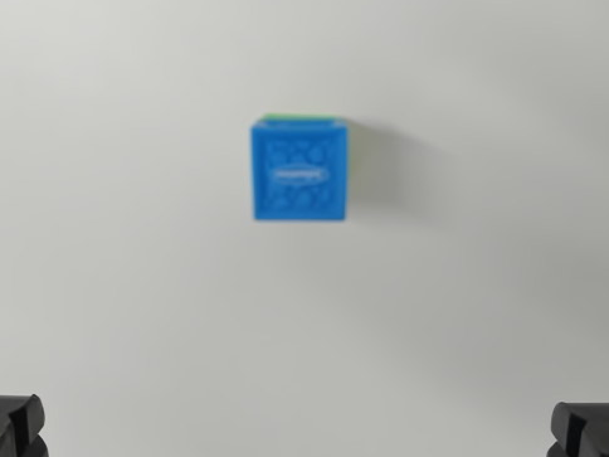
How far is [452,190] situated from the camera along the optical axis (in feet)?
1.524

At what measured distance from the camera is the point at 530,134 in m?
0.454

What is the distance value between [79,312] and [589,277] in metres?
0.388

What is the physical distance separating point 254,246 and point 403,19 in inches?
7.48

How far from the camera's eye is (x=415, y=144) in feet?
1.496

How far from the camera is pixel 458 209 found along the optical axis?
0.468m

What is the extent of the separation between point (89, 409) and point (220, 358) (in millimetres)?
115

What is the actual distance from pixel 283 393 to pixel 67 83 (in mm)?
281

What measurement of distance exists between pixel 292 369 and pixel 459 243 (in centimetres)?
16.3

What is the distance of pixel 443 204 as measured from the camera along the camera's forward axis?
0.467 meters

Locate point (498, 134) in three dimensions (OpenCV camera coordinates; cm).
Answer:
(13.8, -6.7, 45.4)

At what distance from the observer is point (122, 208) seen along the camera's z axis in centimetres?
46.9

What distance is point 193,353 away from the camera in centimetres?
49.8

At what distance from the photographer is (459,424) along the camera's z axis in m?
0.513

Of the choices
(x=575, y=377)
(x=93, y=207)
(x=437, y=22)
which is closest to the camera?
(x=437, y=22)

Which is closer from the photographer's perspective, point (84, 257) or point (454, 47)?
point (454, 47)

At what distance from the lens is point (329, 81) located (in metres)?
0.445

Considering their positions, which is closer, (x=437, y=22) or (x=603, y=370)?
(x=437, y=22)

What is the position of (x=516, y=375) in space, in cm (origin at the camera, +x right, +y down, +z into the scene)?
(16.8, 11.7, 50.1)

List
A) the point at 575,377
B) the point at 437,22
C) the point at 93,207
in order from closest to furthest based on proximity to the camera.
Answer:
the point at 437,22 < the point at 93,207 < the point at 575,377

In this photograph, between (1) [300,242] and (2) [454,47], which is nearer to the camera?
(2) [454,47]

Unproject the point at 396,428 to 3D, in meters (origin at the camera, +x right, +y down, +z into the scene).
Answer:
(0.075, 0.163, 0.514)

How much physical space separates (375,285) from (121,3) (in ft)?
0.873
